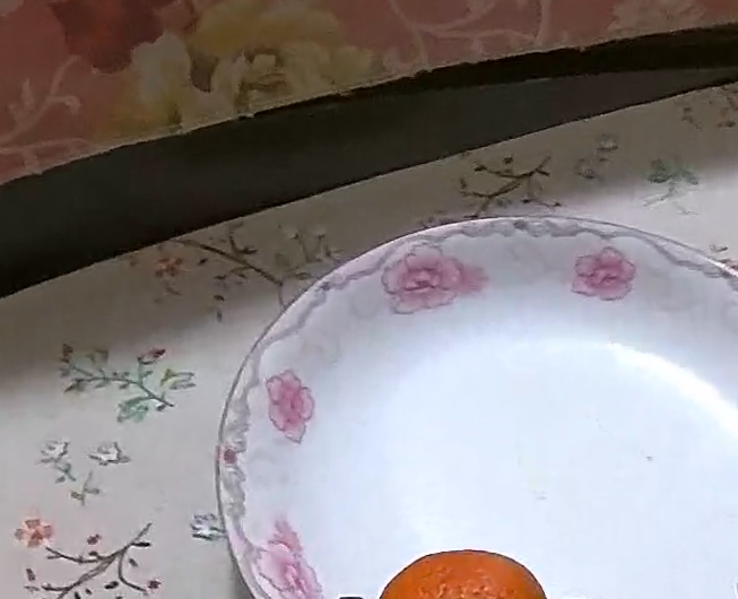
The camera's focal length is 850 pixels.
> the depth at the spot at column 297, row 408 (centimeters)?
23.8 cm
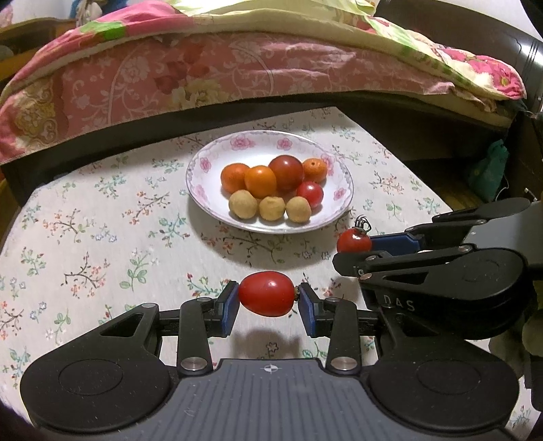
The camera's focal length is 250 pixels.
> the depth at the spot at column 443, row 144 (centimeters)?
66.0 cm
